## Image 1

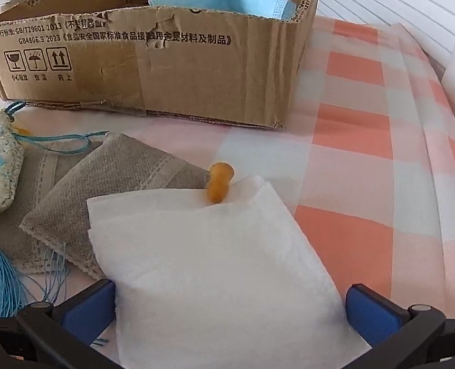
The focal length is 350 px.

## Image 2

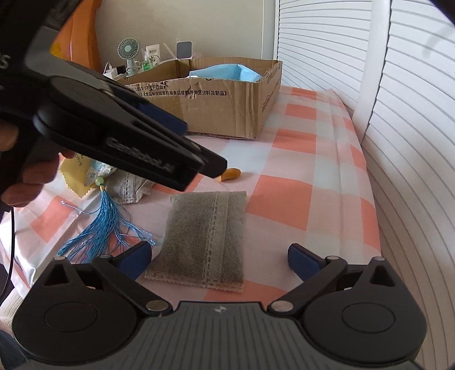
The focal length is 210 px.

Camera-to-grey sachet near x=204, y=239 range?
15.6 centimetres
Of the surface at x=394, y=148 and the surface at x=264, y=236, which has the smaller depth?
the surface at x=264, y=236
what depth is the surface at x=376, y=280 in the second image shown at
6.8 centimetres
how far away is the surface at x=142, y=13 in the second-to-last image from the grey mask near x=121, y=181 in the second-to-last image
10.2 centimetres
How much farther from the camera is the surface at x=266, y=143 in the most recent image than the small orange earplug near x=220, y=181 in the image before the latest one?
9.3 centimetres
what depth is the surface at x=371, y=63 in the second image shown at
24.2 centimetres
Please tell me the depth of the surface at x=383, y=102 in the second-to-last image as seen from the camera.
27.1 centimetres
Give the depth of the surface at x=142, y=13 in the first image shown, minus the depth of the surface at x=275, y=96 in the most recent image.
-16.1 centimetres
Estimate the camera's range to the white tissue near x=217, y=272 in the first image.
13.3 centimetres
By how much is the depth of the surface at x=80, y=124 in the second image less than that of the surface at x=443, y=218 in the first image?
11.6 centimetres
